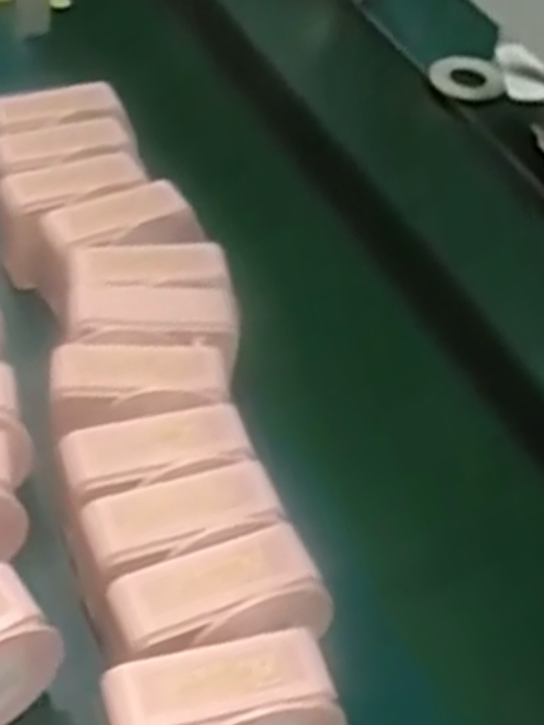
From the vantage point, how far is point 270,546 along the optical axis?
67.0 cm

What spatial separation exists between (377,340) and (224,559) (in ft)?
3.584

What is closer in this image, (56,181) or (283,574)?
(283,574)

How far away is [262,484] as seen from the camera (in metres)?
0.706

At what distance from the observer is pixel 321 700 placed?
24.10 inches

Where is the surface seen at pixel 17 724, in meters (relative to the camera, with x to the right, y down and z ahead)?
(-0.159, 0.225, 0.684)

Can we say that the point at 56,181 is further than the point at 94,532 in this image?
Yes

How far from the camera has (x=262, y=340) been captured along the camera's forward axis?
1759mm

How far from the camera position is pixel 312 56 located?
153.4cm

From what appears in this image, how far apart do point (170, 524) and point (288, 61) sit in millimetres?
1032

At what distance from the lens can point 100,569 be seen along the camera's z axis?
653 mm

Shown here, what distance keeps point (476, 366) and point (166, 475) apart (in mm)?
1077

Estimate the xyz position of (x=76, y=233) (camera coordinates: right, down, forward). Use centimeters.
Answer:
(-15.2, -10.0, 84.1)

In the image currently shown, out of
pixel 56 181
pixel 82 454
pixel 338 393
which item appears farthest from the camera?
pixel 338 393

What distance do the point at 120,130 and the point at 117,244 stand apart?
0.522ft

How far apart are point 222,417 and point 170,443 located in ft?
0.133

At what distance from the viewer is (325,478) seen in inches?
72.06

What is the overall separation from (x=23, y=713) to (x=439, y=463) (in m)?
1.195

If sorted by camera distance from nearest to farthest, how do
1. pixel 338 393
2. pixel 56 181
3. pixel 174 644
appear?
pixel 174 644 < pixel 56 181 < pixel 338 393

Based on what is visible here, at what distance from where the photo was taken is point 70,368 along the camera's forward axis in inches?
29.44

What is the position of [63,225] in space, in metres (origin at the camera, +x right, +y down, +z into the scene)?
(-0.163, -0.106, 0.845)

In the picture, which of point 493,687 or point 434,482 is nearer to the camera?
point 493,687

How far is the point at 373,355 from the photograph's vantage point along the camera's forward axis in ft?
5.696
